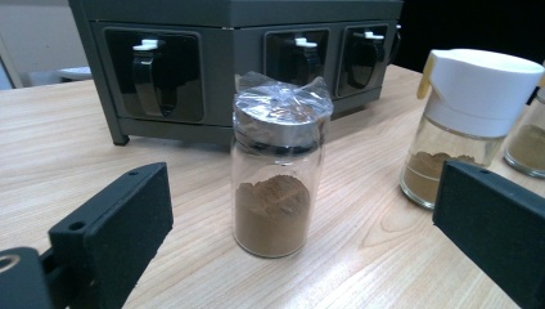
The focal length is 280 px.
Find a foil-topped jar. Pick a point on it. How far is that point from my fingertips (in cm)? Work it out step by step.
Where the fingertips would meet: at (296, 173), depth ≈ 11.4 cm
Foil-topped jar: at (276, 165), depth ≈ 16.1 cm
Forward = object depth - fingertip depth = 16.1 - 11.4 = 4.7 cm
Right of the fingertips ≈ -0.7 cm
Down from the fingertips ≈ -0.2 cm
Distance = √(forward² + right² + down²) = √(4.7² + (-0.7)² + (-0.2)²) = 4.8 cm
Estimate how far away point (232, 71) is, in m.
0.25
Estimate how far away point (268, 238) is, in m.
0.19
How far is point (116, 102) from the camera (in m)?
0.28
